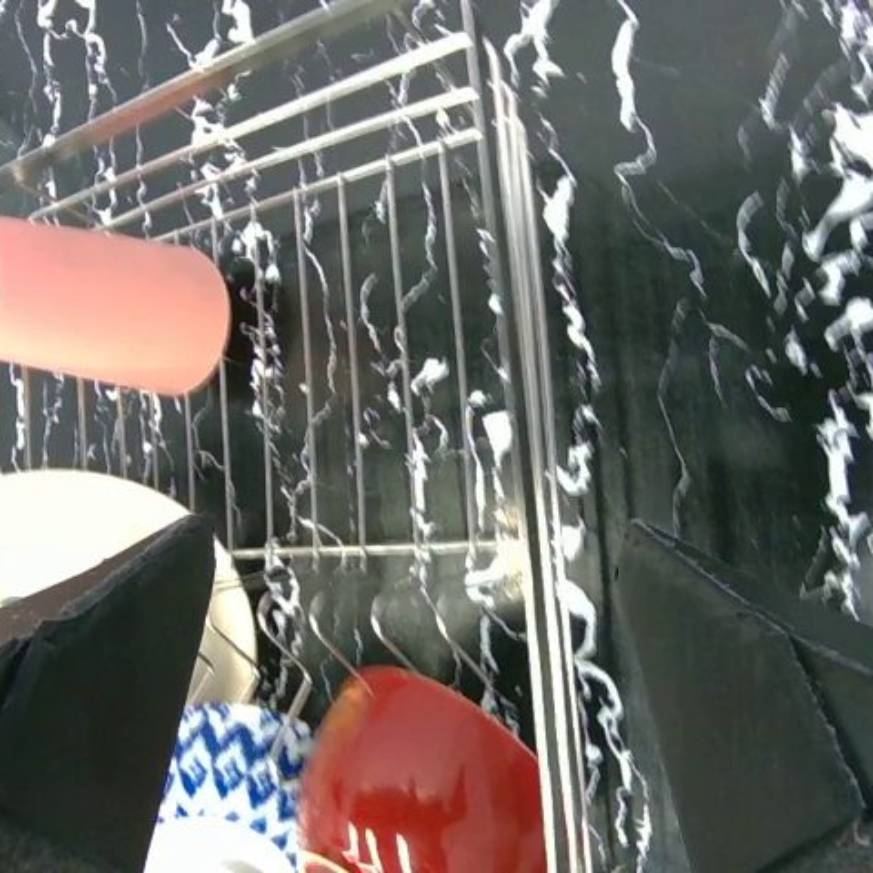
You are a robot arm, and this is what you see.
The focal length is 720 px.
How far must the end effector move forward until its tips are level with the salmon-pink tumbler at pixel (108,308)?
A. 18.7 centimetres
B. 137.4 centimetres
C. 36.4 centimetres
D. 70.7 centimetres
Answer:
A
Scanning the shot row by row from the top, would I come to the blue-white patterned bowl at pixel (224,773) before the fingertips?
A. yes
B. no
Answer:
B
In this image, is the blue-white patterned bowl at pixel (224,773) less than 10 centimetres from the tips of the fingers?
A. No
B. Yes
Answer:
A
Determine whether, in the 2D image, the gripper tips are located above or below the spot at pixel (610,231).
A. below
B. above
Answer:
A
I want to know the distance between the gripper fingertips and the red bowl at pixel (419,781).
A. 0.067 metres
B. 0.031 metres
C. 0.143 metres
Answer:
C
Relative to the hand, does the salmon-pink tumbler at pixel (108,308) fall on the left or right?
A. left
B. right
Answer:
A
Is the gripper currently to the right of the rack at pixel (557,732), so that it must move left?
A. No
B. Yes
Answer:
A
